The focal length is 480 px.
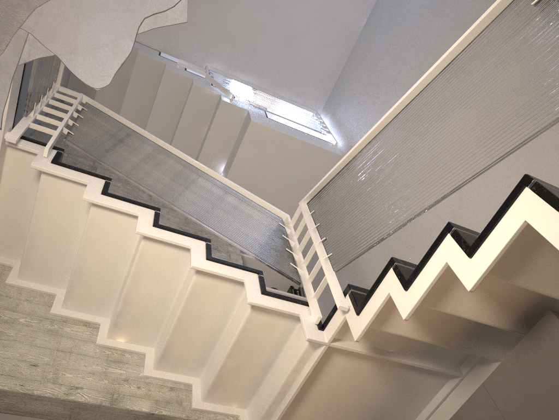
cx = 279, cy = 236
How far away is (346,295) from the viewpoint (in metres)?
2.33

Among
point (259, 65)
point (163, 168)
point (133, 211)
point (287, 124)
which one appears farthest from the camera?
point (287, 124)

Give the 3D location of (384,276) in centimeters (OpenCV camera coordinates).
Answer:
(45, 17, 208)

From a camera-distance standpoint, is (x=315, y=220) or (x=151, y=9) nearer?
(x=151, y=9)

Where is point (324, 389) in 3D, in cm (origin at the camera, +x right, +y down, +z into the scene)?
(25, 83, 264)

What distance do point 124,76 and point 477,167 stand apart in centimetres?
449

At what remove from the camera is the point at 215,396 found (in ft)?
9.18

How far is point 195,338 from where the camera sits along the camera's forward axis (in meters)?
2.76

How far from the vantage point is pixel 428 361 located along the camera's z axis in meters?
2.63

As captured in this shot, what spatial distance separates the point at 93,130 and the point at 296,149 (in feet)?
7.53

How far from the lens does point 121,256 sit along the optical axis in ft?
9.15

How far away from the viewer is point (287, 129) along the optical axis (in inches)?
194

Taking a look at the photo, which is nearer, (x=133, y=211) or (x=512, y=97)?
(x=512, y=97)

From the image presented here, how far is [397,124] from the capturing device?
2.24 meters

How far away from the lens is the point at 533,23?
1.61 metres

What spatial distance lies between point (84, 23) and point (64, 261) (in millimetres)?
2473

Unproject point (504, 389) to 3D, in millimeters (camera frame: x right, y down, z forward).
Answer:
(934, 635, 2009)

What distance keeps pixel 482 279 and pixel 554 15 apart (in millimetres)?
866

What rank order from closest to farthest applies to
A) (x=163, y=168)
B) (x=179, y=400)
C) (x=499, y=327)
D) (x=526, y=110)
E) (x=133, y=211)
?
(x=526, y=110) → (x=499, y=327) → (x=133, y=211) → (x=179, y=400) → (x=163, y=168)

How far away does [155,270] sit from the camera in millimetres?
2673

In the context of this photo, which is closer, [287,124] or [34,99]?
[34,99]

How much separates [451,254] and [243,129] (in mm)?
3478

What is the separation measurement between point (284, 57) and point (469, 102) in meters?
4.10
